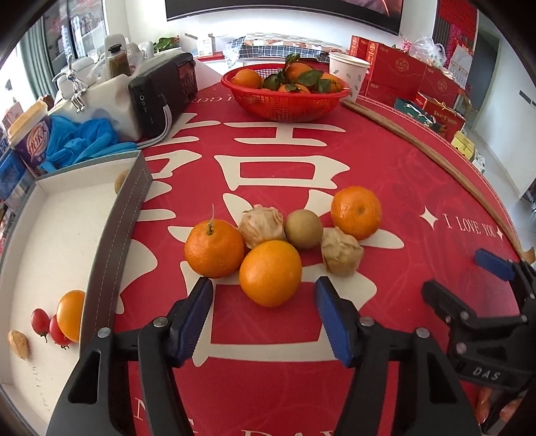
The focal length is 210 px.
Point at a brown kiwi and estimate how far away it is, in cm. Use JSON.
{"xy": [303, 229], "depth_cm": 12.2}
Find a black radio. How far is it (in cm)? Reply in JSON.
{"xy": [164, 97], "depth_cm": 17.3}
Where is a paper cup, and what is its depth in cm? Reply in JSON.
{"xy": [348, 75], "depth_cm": 24.0}
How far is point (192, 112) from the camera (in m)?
0.256
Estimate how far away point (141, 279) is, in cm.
12.5
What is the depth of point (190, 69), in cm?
23.7
